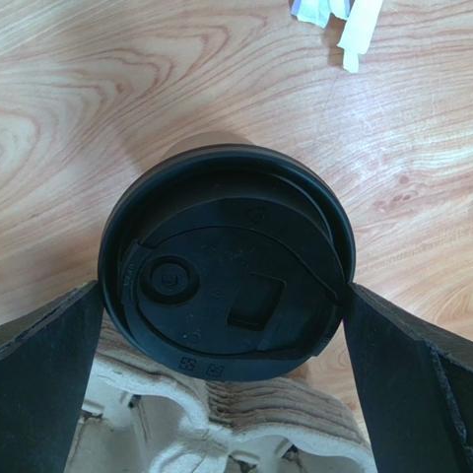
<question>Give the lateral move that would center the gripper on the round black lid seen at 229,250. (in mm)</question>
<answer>2 mm to the right</answer>
